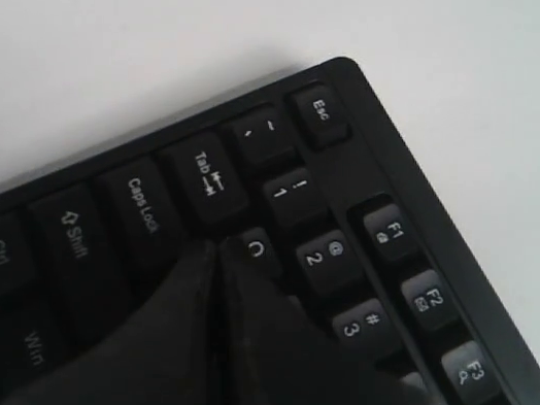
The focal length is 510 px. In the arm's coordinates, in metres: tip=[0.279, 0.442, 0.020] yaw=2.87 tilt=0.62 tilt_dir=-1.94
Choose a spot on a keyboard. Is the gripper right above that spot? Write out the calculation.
Keyboard: pixel (298, 167)
Going straight down, the gripper lands at: (206, 301)
Offset right in the picture ~ 0.023 m
Offset up in the picture ~ 0.037 m
Picture right, in the arm's axes = (cos(yaw), sin(yaw)) = (cos(2.87), sin(2.87)) = (-0.963, 0.268)
Picture up, in the arm's axes = (-sin(yaw), cos(yaw)) = (-0.268, -0.963)
Move = offset right * picture right + offset up * picture up = 0.023 * (-0.963, 0.268) + 0.037 * (-0.268, -0.963) = (-0.032, -0.029) m
New position = tip + move = (0.279, 0.442) + (-0.032, -0.029) = (0.247, 0.413) m
Length of the move = sqrt((-0.032)**2 + (-0.029)**2) = 0.043 m
Lined up (within 0.02 m)? 0.043 >= 0.02, so no
